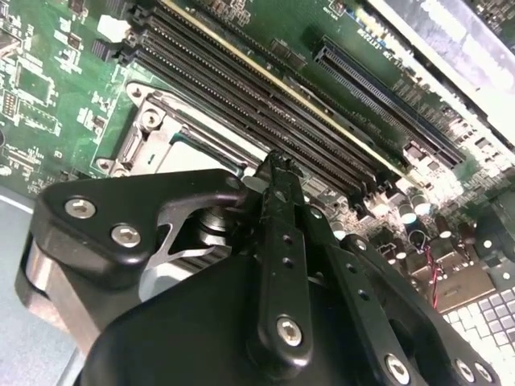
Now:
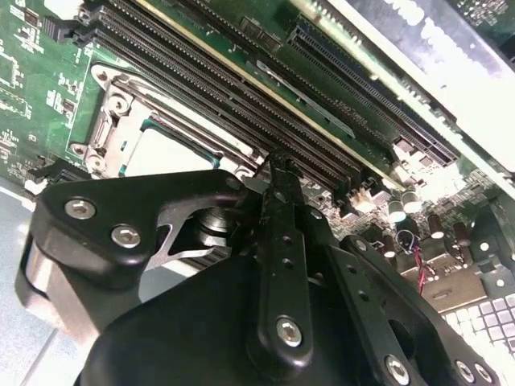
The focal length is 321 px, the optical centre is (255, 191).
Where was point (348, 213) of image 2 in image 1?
[365, 216]
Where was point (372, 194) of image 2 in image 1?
[388, 196]
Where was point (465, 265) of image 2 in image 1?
[471, 262]
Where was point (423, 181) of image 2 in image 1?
[431, 184]
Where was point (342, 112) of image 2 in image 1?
[358, 123]
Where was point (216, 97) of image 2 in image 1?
[243, 111]
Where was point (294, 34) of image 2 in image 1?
[321, 54]
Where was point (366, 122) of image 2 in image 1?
[380, 131]
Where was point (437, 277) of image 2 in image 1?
[445, 276]
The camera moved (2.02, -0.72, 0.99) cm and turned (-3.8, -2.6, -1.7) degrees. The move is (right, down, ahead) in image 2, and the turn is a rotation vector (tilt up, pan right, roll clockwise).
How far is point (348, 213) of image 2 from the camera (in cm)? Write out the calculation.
Match in image 1: (365, 216)
Lens distortion: small
With the camera's turn undone = (365, 216) rotated by (3.8, 2.6, 1.7) degrees = (381, 198)
Shift in x = 381 - 348 = 33 px
Pixels from centre = 381 - 255 = 126 px
Depth = (focal length · move right - pixels from centre · move ahead) / shift = (321 · 2.02 - 126 · 0.99) / 33 = (648.42 - 124.74) / 33 = 523.68 / 33 = 15.9 cm
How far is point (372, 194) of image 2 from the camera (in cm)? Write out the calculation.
Match in image 1: (388, 196)
Lens distortion: small
With the camera's turn undone = (388, 196) rotated by (3.8, 2.6, 1.7) degrees = (406, 179)
Shift in x = 406 - 372 = 34 px
Pixels from centre = 406 - 255 = 151 px
Depth = (focal length · move right - pixels from centre · move ahead) / shift = (321 · 2.02 - 151 · 0.99) / 34 = (648.42 - 149.49) / 34 = 498.93 / 34 = 14.7 cm
